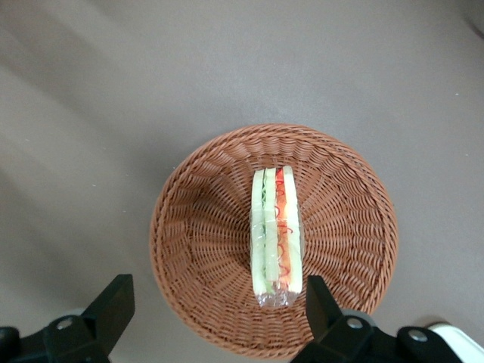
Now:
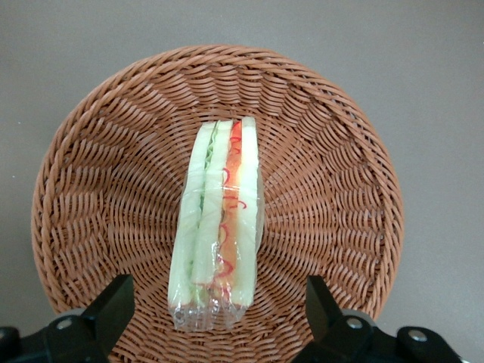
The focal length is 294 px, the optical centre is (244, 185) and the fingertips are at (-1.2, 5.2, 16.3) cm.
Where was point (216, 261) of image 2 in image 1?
[279, 267]
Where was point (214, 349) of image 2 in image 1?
[269, 324]
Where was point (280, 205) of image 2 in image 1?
[311, 222]
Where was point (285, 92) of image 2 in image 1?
[311, 149]
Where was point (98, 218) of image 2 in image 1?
[185, 238]
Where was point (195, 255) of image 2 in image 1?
[266, 264]
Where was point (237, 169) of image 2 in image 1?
[284, 206]
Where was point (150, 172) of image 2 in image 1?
[219, 204]
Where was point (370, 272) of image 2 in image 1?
[377, 267]
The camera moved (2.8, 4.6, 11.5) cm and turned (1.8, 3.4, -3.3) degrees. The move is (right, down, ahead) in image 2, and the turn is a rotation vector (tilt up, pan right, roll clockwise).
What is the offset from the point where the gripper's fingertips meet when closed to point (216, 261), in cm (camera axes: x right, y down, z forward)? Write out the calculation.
Same point in image 1: (279, 267)
Lens distortion: small
With the camera's turn undone = (279, 267) rotated by (-1.8, -3.4, 3.3) degrees = (257, 278)
Shift in x = 257 - 216 = 41 px
Pixels from centre = 257 - 244 = 13 px
Depth = (focal length * move right - pixels from centre * move ahead) / shift = (294 * 2.8 - 13 * 11.5) / 41 = (823.2 - 149.5) / 41 = 673.7 / 41 = 16.4 cm
Right of the camera = (x - centre x) * depth / focal length = (216 - 244) * 16.4 / 294 = -1.6 cm
Down from the camera = (y - centre y) * depth / focal length = (261 - 185) * 16.4 / 294 = 4.2 cm
From the fingertips = (right, down, depth) - fingertips = (-1.6, 4.2, 16.4) - (-1.2, 5.2, 16.3) = (-0.4, -1.0, 0.1) cm
Between the fingers? yes
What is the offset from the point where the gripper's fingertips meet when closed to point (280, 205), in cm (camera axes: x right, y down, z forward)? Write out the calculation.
Same point in image 1: (311, 222)
Lens distortion: small
With the camera's turn undone = (311, 222) rotated by (-1.8, -3.4, 3.3) degrees = (291, 234)
Shift in y = 234 - 205 = 29 px
Pixels from centre = 234 - 185 = 49 px
Depth = (focal length * move down - pixels from centre * move ahead) / shift = (294 * 4.6 - 49 * 11.5) / 29 = (1352.4 - 563.5) / 29 = 788.9 / 29 = 27.2 cm
Right of the camera = (x - centre x) * depth / focal length = (280 - 244) * 27.2 / 294 = 3.3 cm
Down from the camera = (y - centre y) * depth / focal length = (205 - 185) * 27.2 / 294 = 1.9 cm
From the fingertips = (right, down, depth) - fingertips = (3.3, 1.9, 27.2) - (-1.2, 5.2, 16.3) = (4.5, -3.3, 10.9) cm
Between the fingers? no
